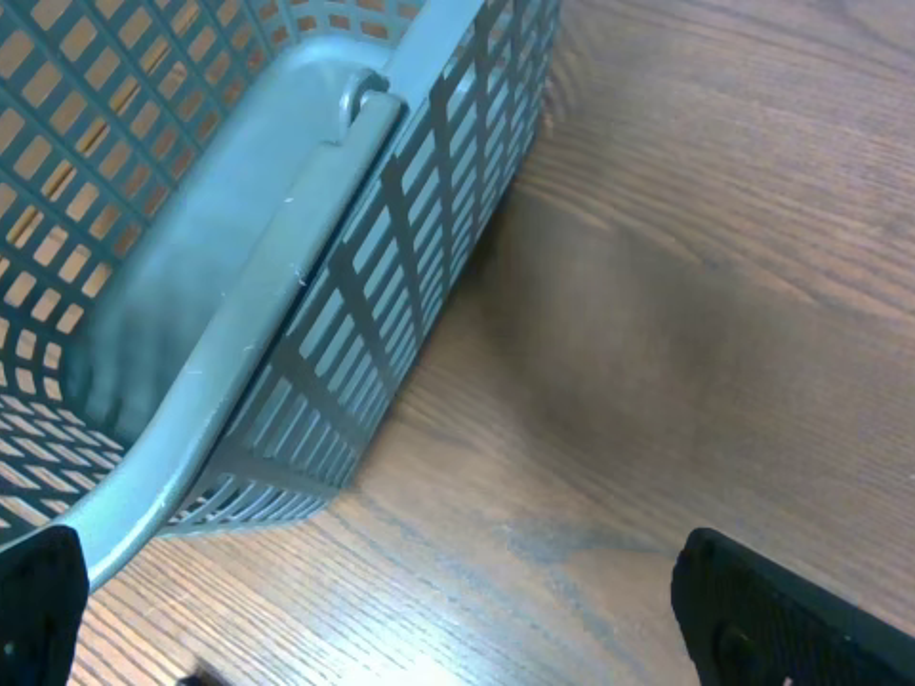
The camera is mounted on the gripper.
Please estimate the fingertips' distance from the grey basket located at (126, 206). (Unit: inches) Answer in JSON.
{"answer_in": 16.2}

